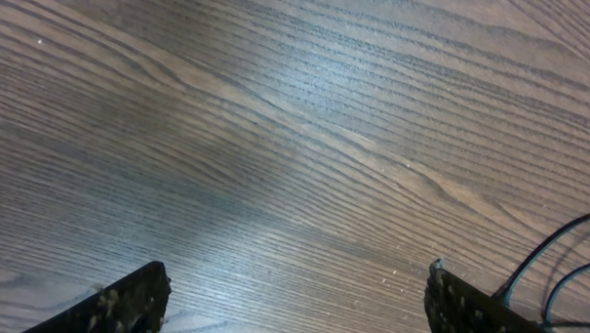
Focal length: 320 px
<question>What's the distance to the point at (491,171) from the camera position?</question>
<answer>Its depth is about 238 mm.</answer>
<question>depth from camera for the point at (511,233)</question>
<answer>Its depth is about 258 mm.</answer>
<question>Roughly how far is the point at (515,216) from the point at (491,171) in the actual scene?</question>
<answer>I get 51 mm.</answer>
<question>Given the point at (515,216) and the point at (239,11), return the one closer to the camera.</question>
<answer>The point at (239,11) is closer.</answer>
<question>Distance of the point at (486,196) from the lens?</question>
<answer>Estimated at 243 mm.</answer>
